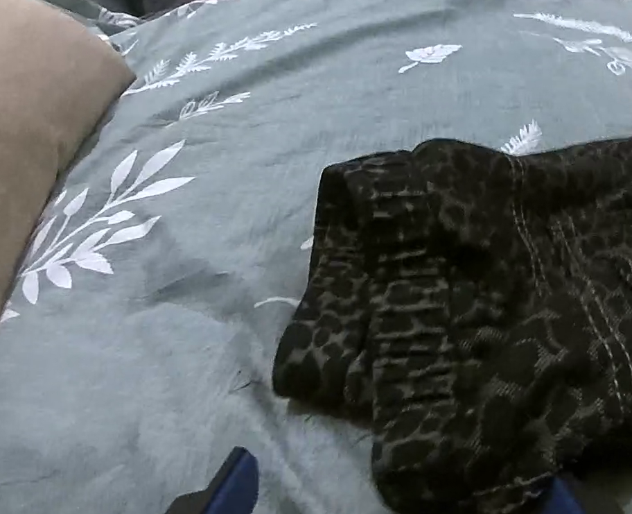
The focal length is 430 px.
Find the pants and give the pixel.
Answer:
[572,311]

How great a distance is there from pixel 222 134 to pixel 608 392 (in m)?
0.313

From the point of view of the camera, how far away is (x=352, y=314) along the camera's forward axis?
162 millimetres

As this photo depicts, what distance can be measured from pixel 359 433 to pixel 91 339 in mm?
158

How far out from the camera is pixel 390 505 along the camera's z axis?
112mm

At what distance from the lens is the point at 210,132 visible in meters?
0.335

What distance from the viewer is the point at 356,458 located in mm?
132

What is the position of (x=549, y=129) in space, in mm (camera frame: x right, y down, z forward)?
(169, -104, 278)

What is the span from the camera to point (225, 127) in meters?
0.336

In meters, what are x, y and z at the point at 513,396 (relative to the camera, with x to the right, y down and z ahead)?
(0.055, 0.038, 0.105)

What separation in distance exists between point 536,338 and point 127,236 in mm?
251

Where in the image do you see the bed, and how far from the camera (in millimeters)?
[176, 331], 200 millimeters

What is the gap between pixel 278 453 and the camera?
5.38 inches

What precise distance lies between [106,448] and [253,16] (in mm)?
589

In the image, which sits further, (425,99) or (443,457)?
(425,99)

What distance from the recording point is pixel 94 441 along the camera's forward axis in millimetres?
156

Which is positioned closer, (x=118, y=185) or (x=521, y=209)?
(x=521, y=209)

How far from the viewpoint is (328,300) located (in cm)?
17.2

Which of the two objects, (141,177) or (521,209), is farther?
(141,177)
